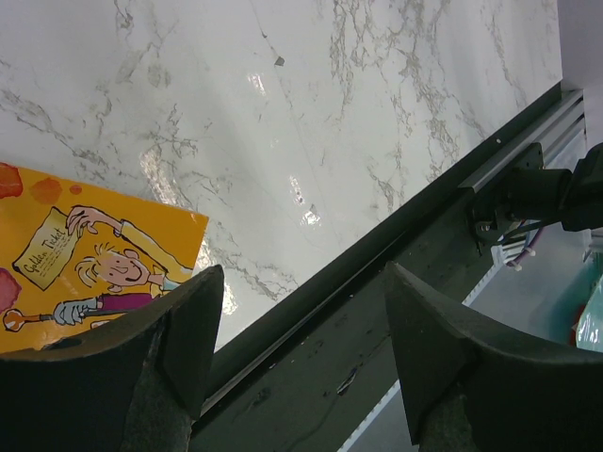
How much more depth does the spot at <303, 352> have than the spot at <225, 243>? Report lengths in inches. Just the number.
Answer:
1.9
How much more depth does the spot at <270, 172> have than the spot at <2, 189>? Report lengths in inches. Just the number.
Answer:
4.3
How much more depth does the spot at <390, 217> have than the spot at <234, 263>? Report lengths in inches. Just the number.
Answer:
4.0
What's the z-distance of the spot at <178, 63> from the camera? Report lengths in inches. Just the number.
Answer:
8.4
